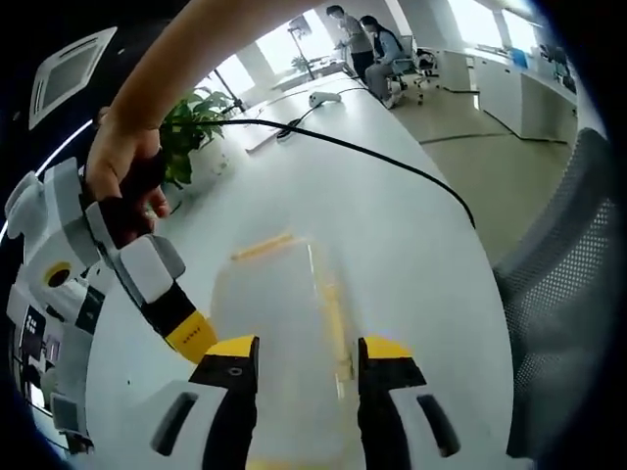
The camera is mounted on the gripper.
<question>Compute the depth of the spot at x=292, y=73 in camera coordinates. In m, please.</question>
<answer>The camera is 2.512 m from the spot at x=292, y=73.</answer>
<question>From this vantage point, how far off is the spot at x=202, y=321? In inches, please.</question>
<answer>Depth: 3.8 in.</answer>
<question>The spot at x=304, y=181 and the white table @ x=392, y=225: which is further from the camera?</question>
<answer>The spot at x=304, y=181, it's more distant.</answer>
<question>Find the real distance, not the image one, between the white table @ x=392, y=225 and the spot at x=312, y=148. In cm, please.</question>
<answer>approx 28.9 cm</answer>
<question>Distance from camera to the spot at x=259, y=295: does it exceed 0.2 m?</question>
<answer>Yes</answer>
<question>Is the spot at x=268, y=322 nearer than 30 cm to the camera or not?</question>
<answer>Yes</answer>
